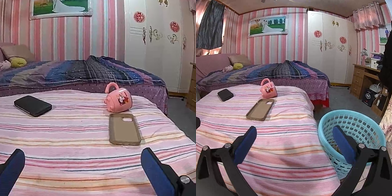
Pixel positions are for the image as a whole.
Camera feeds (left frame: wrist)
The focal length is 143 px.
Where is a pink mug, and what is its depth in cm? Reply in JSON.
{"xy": [117, 100], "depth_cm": 43.9}
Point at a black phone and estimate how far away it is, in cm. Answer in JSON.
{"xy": [32, 105], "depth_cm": 48.2}
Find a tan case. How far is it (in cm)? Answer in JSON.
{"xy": [124, 129], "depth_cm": 36.3}
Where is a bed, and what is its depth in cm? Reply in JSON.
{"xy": [59, 171], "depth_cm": 23.6}
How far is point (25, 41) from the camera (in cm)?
269.3
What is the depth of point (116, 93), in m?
0.450
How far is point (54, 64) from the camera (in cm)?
191.1
